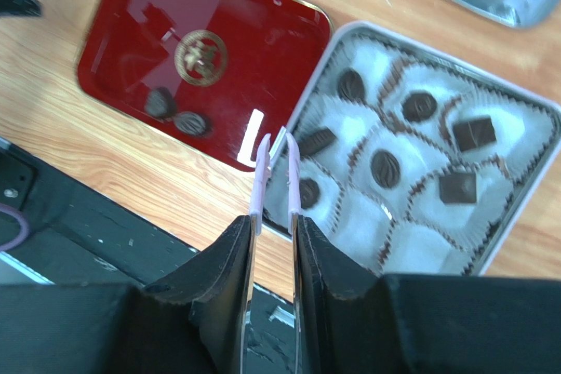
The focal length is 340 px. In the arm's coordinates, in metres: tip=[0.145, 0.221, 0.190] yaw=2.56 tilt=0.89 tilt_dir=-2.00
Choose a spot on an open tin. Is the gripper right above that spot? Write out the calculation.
Open tin: at (560, 117)
Where the gripper would land: (304, 203)
Offset right in the image ≈ 0.187 m
Offset up in the image ≈ 0.065 m
Image right, in the arm's axes = (cos(yaw), sin(yaw)) = (cos(2.56), sin(2.56)) = (-0.836, 0.549)
Image up, in the arm's axes = (-sin(yaw), cos(yaw)) = (-0.549, -0.836)
Move = offset right * image right + offset up * image up = 0.187 * (-0.836, 0.549) + 0.065 * (-0.549, -0.836) = (-0.192, 0.048) m
Target = tip + move = (0.145, 0.221) + (-0.192, 0.048) = (-0.047, 0.269) m
Distance to move = sqrt((-0.192)^2 + 0.048^2) = 0.198 m
Lined up (within 0.02 m)? 0.198 >= 0.02, so no
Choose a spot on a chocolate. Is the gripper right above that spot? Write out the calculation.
Chocolate: at (386, 168)
Where the gripper would land: (304, 203)
Offset right in the image ≈ 0.071 m
Offset up in the image ≈ 0.031 m
Image right, in the arm's axes = (cos(yaw), sin(yaw)) = (cos(2.56), sin(2.56)) = (-0.836, 0.549)
Image up, in the arm's axes = (-sin(yaw), cos(yaw)) = (-0.549, -0.836)
Move = offset right * image right + offset up * image up = 0.071 * (-0.836, 0.549) + 0.031 * (-0.549, -0.836) = (-0.076, 0.013) m
Target = tip + move = (0.145, 0.221) + (-0.076, 0.013) = (0.069, 0.234) m
Distance to move = sqrt((-0.076)^2 + 0.013^2) = 0.077 m
Lined up (within 0.02 m)? 0.077 >= 0.02, so no
